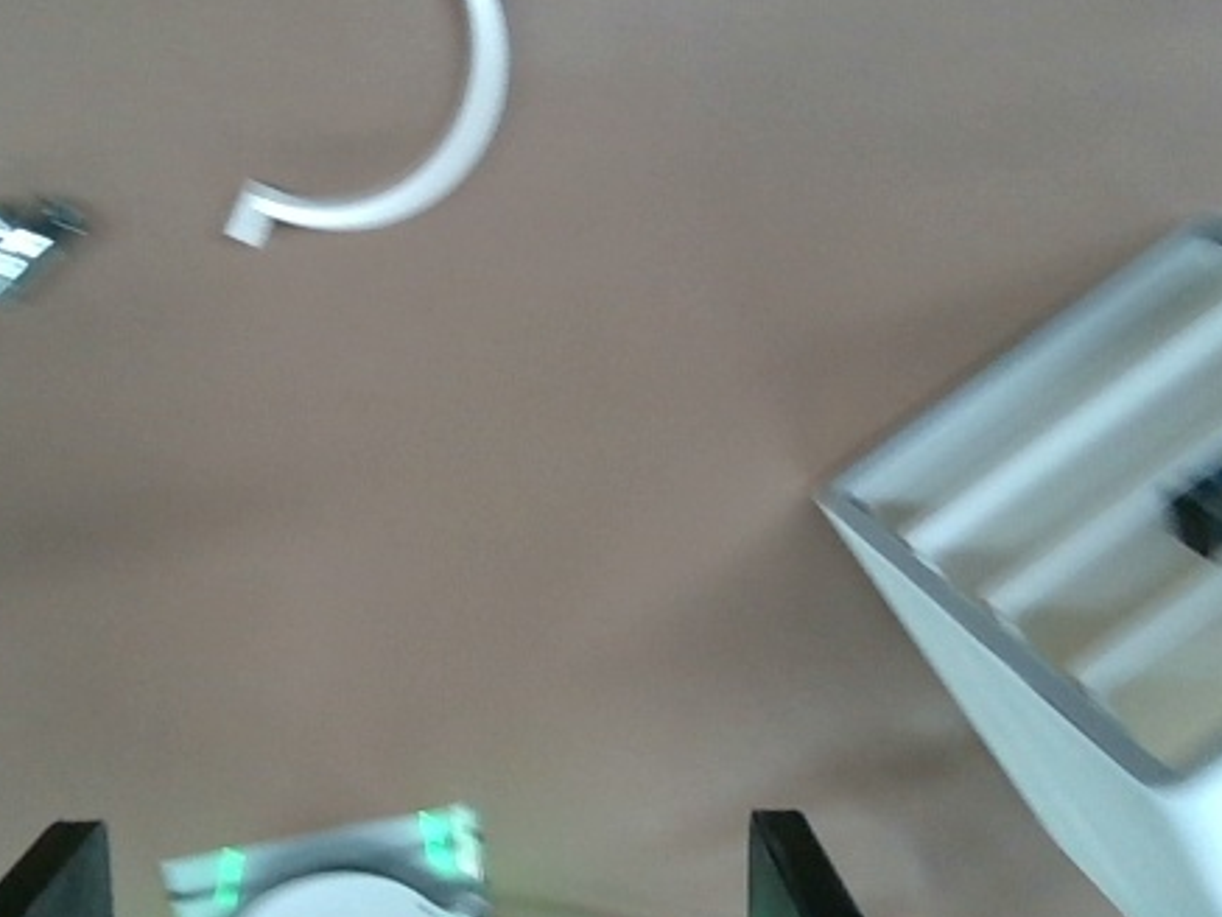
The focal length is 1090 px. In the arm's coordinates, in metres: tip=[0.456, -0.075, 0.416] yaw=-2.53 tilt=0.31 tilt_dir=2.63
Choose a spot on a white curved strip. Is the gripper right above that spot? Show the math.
White curved strip: pixel (261, 208)
Spot straight below the gripper: (364, 259)
Offset right in the image ~ -0.048 m
Offset up in the image ~ 0.030 m
Image right, in the arm's axes = (cos(yaw), sin(yaw)) = (cos(-2.53), sin(-2.53)) = (-0.819, -0.574)
Image up, in the arm's axes = (-sin(yaw), cos(yaw)) = (0.574, -0.819)
Move = offset right * image right + offset up * image up = -0.048 * (-0.819, -0.574) + 0.030 * (0.574, -0.819) = (0.057, 0.003) m
Goal = tip + move = (0.456, -0.075) + (0.057, 0.003) = (0.513, -0.072) m
Length of the move = sqrt(0.057**2 + 0.003**2) = 0.057 m
Lined up (within 0.02 m)? 0.057 >= 0.02, so no
